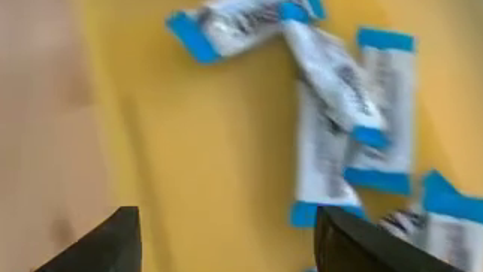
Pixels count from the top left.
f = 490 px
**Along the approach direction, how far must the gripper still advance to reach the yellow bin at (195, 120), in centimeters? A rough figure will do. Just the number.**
15

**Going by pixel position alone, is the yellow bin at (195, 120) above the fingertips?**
yes

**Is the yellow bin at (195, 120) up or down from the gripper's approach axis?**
down

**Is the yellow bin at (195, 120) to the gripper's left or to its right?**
left

